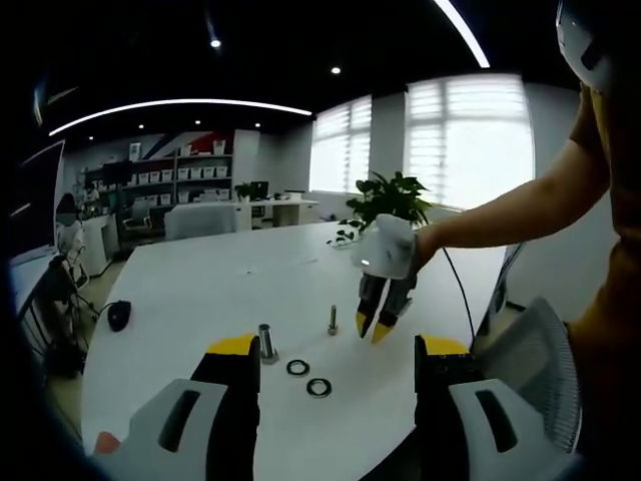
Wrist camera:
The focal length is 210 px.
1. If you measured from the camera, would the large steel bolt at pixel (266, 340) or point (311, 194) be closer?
The large steel bolt at pixel (266, 340).
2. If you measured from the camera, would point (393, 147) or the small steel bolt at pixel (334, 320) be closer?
The small steel bolt at pixel (334, 320).
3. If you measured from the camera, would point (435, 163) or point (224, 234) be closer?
Point (224, 234).
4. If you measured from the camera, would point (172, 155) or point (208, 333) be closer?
Point (208, 333).
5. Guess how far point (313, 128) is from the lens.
422 cm.
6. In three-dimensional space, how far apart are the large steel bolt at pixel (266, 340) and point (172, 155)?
525 cm.
